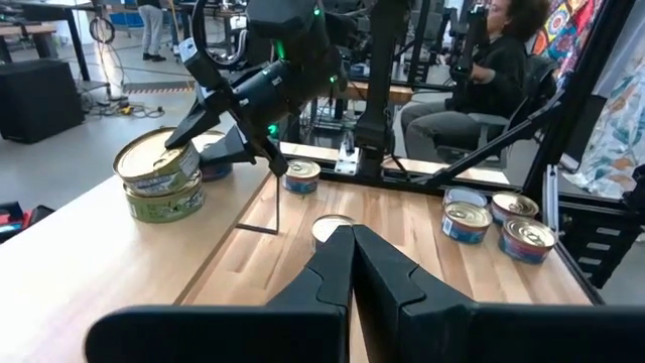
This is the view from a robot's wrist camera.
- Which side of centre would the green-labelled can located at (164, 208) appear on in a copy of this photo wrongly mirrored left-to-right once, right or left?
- Right
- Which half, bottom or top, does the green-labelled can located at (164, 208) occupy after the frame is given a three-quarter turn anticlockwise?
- Top
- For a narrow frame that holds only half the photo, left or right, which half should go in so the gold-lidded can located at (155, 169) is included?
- Left
